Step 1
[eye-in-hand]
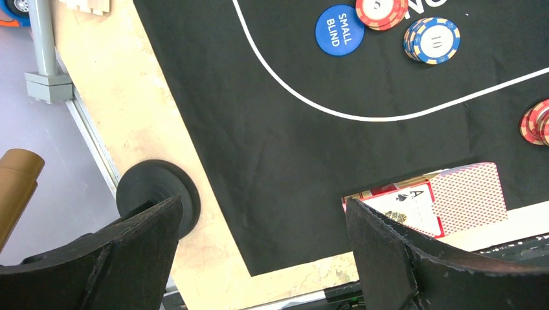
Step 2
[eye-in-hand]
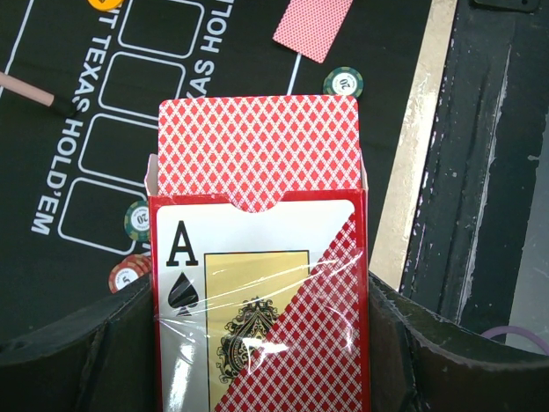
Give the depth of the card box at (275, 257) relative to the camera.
10.9 centimeters
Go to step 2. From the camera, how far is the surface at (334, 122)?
11.4 centimeters
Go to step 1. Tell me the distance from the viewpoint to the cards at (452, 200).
28.1 centimeters
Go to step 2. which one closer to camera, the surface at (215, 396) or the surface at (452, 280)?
the surface at (215, 396)
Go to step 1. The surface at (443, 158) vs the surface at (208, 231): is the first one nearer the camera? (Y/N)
Y
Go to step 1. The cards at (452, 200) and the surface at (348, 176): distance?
10.6 centimeters
